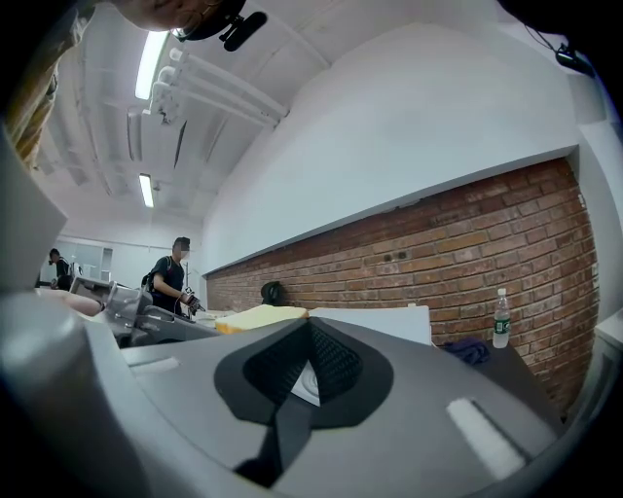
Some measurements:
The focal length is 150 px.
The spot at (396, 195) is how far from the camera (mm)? The camera is 545 mm from the spot at (396, 195).
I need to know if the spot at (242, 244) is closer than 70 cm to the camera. no
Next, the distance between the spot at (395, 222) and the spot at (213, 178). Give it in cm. It comes to 304.5 cm.
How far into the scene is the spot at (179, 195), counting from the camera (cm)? The camera is 258.0 cm from the spot at (179, 195).
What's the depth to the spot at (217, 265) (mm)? 2136 mm or so.
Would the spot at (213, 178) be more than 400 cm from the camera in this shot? no
